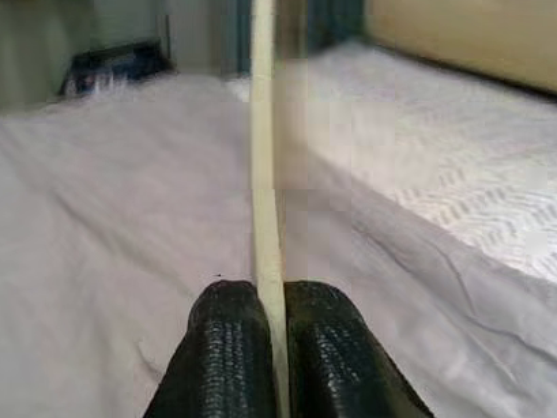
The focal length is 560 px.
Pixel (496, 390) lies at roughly 45cm from the camera.
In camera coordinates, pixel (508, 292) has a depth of 54cm.
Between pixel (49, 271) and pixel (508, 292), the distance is 47cm.
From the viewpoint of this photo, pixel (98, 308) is 53cm away.
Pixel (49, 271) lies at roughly 59cm from the camera.
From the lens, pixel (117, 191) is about 74cm away.
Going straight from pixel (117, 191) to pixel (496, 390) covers 52cm.
